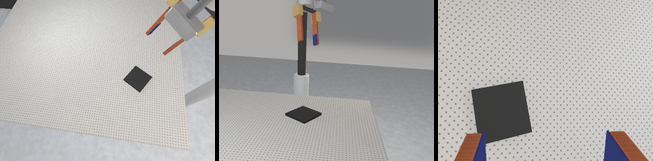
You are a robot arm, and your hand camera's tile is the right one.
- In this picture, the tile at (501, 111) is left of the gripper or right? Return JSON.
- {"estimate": "left"}
